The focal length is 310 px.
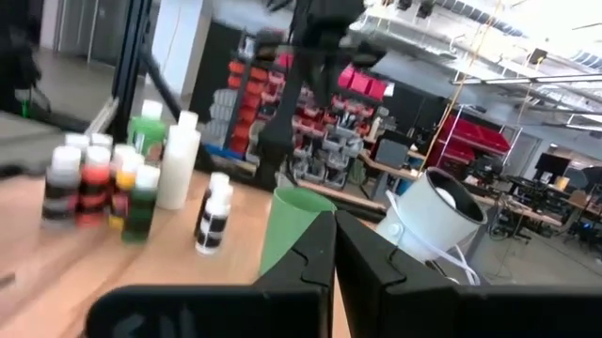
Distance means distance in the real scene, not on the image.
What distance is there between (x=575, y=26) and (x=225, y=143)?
12.875ft

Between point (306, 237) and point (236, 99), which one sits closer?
point (306, 237)

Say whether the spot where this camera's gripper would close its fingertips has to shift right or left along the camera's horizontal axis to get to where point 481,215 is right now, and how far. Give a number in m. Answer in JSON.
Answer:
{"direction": "right", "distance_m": 0.245}

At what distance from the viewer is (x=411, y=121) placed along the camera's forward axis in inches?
173.29

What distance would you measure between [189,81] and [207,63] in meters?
0.544

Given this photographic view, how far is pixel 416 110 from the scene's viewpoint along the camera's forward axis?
14.430ft

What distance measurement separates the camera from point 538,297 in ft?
0.116

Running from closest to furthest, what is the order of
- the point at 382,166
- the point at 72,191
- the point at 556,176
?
the point at 72,191, the point at 382,166, the point at 556,176

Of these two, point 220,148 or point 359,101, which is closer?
point 359,101

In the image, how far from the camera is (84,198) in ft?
1.289

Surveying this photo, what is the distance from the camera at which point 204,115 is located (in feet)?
11.971

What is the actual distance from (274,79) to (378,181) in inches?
47.07

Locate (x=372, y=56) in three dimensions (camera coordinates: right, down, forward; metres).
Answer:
(0.099, -0.163, 0.433)

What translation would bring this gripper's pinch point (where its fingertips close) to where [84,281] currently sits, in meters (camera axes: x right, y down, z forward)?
(-0.239, 0.096, 0.208)

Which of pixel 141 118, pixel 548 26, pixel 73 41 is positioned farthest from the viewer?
pixel 73 41

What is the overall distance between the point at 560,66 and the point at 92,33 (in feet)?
21.054

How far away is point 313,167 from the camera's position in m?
2.383

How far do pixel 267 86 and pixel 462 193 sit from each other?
2078mm

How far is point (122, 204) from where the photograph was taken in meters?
0.414

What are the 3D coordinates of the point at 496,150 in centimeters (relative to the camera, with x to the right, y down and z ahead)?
(237.0, -25.8, 373.4)

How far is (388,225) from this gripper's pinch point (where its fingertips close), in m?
0.387

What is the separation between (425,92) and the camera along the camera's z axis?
4380 millimetres

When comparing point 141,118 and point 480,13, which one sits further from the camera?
point 480,13

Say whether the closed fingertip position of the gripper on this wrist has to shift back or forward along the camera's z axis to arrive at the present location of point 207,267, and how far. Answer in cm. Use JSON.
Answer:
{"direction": "forward", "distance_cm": 29.7}

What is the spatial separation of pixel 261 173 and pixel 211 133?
6.818 feet

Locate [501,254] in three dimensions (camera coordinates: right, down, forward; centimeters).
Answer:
(220.0, 92.2, 336.5)

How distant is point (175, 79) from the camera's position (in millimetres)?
3948
